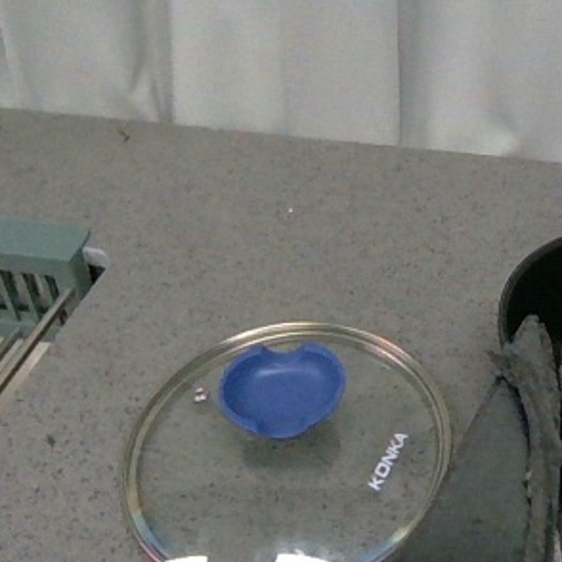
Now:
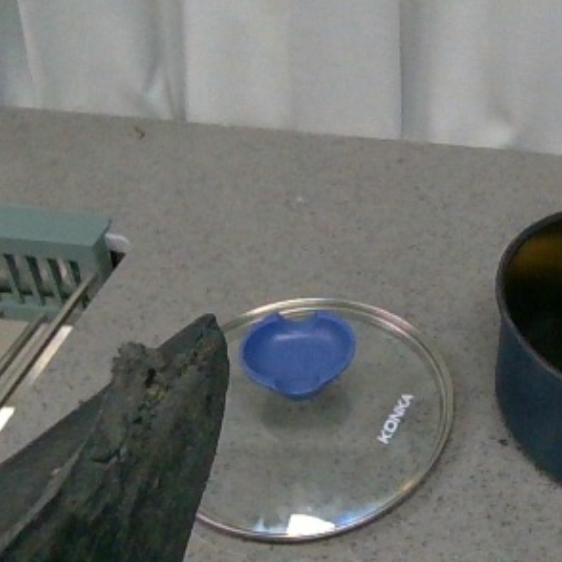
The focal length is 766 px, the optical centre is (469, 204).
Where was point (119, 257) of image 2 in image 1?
[97, 272]
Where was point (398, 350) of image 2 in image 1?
[392, 380]
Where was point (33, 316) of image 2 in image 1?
[8, 331]
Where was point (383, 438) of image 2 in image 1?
[374, 484]
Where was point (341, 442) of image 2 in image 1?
[329, 485]
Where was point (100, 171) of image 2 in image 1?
[81, 177]
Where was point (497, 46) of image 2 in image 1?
[501, 50]
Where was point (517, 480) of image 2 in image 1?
hidden
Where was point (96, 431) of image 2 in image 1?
on the gripper
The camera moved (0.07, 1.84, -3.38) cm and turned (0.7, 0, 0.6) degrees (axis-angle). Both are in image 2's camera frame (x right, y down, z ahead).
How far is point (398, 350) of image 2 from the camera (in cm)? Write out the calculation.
In image 1: (392, 380)
Lens distortion: small
With the camera's turn undone = (392, 380) rotated by (-0.7, 0, -0.6) degrees = (394, 391)
Parallax in y = 391 − 350 = 41 px
Pixels from centre = 391 − 204 = 187 px
Depth = (focal length × move down − pixels from centre × move ahead) ÷ parallax = (766 × 1.84 − 187 × (-3.38)) ÷ 41 = (1409.44 − (-632.06)) ÷ 41 = 2041.5 ÷ 41 = 49.8 cm
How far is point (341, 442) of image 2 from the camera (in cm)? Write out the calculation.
In image 1: (329, 485)
Lens distortion: small
With the camera's turn undone = (329, 485) rotated by (-0.7, 0, -0.6) degrees = (331, 497)
Parallax in y = 497 − 442 = 55 px
Pixels from centre = 497 − 204 = 293 px
Depth = (focal length × move down − pixels from centre × move ahead) ÷ parallax = (766 × 1.84 − 293 × (-3.38)) ÷ 55 = (1409.44 − (-990.34)) ÷ 55 = 2399.78 ÷ 55 = 43.6 cm
